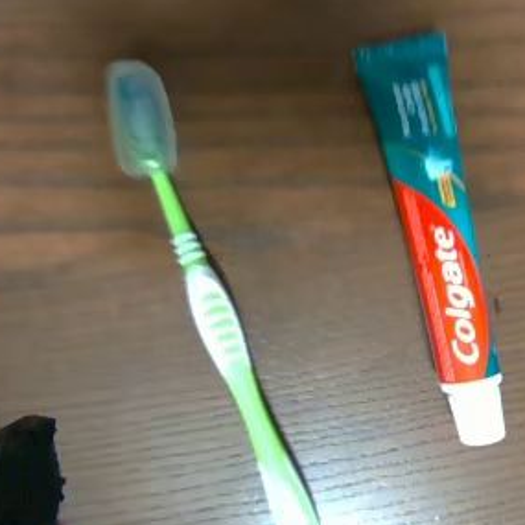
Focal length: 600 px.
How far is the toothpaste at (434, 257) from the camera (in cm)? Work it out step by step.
Actual size ≈ 14.4 cm
Endpoints: (398, 40), (466, 444)
Size in the image = √((466 − 398)² + (444 − 40)²) = 410 px
Distance from the camera = focal length × actual size / size in the image = 600 × 14.4 / 410 = 21.1 cm
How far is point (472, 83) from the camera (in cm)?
22.5
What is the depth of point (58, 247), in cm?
20.6
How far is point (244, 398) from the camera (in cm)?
20.2
